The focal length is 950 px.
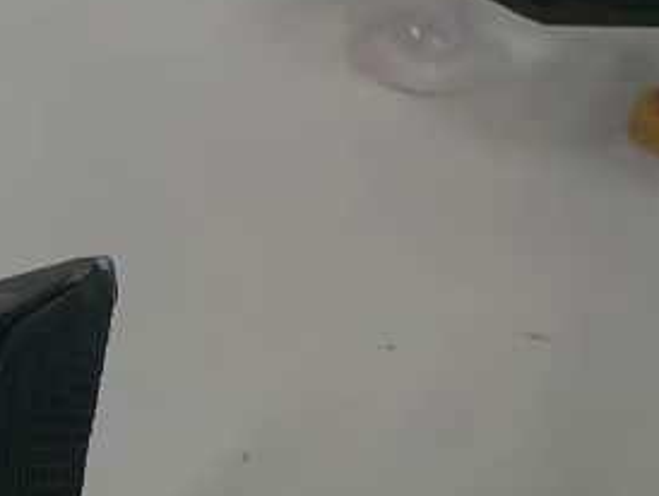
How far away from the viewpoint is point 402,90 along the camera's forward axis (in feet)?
1.180

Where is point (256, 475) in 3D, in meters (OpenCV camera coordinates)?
(-0.017, 0.053, 0.225)

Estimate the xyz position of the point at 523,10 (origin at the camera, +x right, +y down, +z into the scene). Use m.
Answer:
(0.067, -0.082, 0.322)

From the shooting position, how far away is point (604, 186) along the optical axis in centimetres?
32.3

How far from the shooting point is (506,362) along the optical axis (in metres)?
0.258

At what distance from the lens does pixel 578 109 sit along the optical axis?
36.0 centimetres

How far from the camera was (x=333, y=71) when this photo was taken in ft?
1.199

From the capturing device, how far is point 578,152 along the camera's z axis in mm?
337

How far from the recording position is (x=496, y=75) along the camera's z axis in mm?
373

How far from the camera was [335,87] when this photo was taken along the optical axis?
14.04 inches

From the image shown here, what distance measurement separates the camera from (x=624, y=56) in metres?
0.393

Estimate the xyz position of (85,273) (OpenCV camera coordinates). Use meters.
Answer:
(-0.024, 0.003, 0.096)
